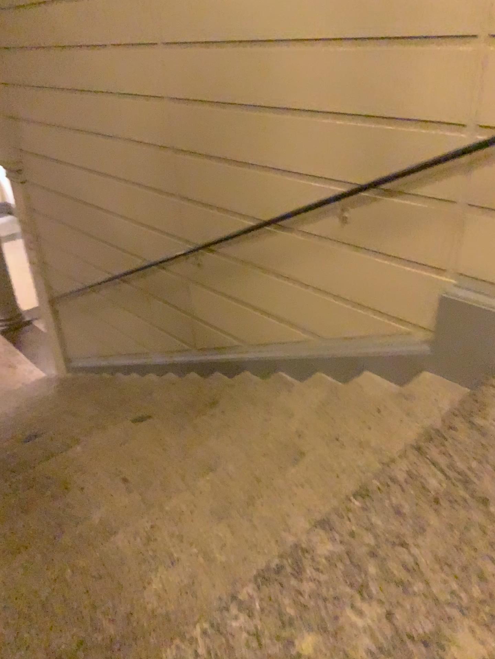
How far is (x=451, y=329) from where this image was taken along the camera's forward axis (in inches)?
95.4

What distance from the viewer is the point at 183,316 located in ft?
13.9

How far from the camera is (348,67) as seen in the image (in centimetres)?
239

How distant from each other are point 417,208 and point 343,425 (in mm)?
998

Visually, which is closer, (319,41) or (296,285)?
(319,41)

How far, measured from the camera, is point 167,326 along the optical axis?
4473 millimetres

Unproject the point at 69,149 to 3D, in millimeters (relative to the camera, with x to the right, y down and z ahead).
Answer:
(-1452, -1423, 4531)

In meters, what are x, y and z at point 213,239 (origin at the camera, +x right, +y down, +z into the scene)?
(-0.21, -0.54, 3.58)

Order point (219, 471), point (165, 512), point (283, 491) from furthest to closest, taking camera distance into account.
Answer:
point (219, 471) → point (165, 512) → point (283, 491)

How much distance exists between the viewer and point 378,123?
2.37 metres

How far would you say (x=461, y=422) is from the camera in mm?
2037

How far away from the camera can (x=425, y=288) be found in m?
2.50

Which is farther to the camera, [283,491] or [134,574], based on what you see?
[283,491]

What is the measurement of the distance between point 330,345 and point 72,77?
112 inches

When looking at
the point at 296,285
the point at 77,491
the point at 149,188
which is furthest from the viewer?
the point at 149,188

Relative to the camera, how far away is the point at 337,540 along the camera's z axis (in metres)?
1.60

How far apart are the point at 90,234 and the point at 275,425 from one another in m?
2.95

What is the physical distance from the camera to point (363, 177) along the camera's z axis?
100 inches

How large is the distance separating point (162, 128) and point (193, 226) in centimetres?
65

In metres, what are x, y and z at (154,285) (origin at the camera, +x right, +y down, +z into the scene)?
(-0.73, -0.29, 4.39)

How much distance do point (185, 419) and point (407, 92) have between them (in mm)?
2069

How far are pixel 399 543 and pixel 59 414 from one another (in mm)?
3503

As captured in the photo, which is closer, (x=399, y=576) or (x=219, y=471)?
(x=399, y=576)
